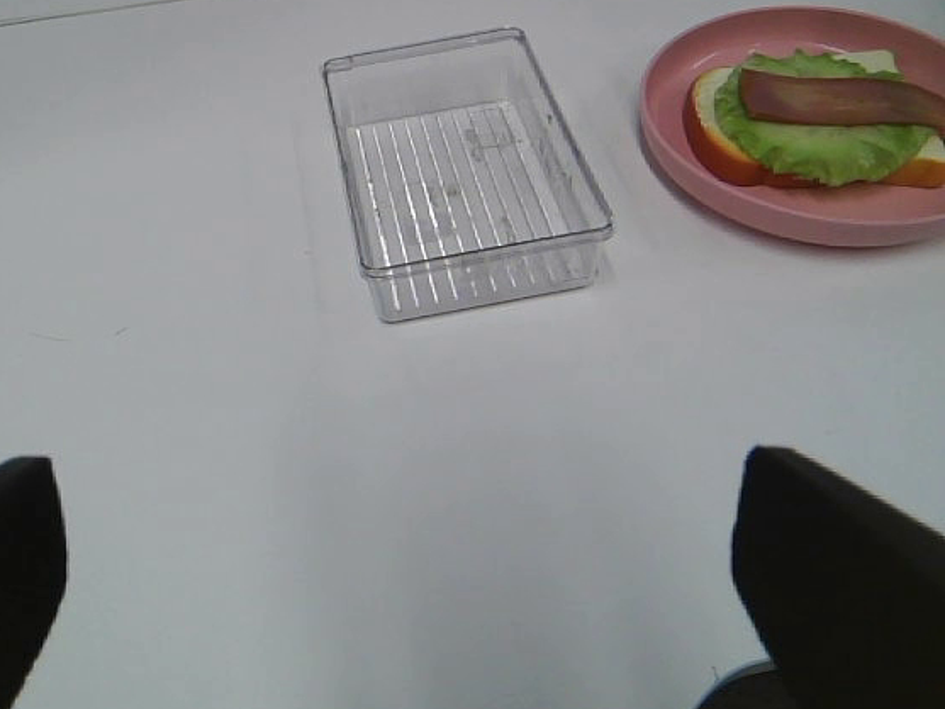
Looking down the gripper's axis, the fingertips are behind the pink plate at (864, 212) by 0.36 m.
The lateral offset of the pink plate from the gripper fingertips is 0.27 m to the right.
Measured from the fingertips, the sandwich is 0.43 m away.
